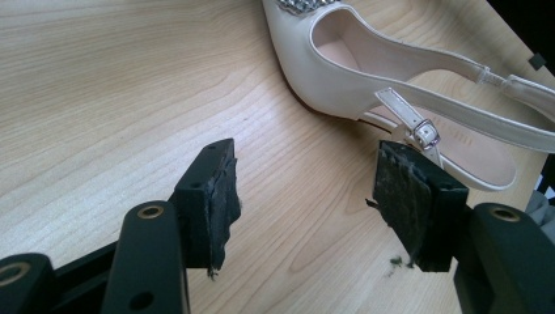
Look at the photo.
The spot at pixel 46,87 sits 0.156 m from the camera.
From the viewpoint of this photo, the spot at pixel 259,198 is 0.180 m away.
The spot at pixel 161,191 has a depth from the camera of 0.159 m.
